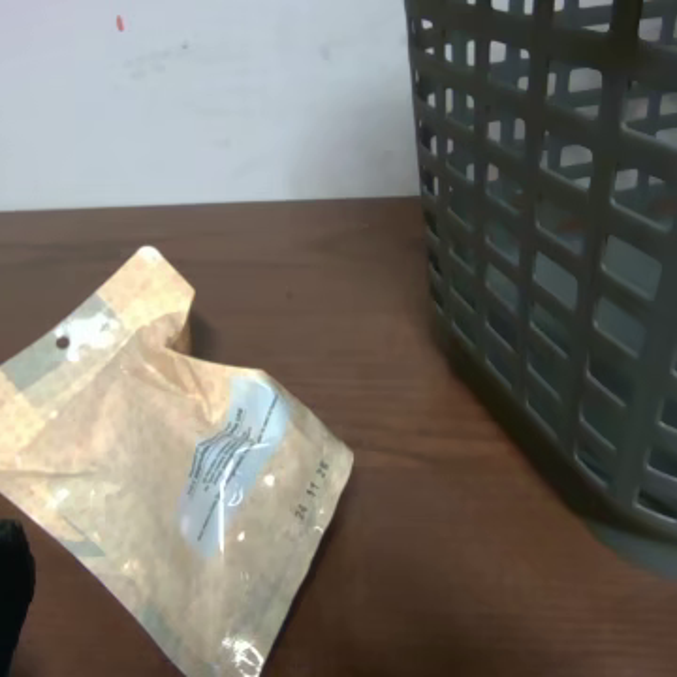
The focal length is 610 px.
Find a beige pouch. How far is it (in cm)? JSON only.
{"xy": [151, 448], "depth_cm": 28.0}
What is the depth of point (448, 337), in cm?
36.2
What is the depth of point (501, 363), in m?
0.305
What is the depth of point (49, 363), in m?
0.350
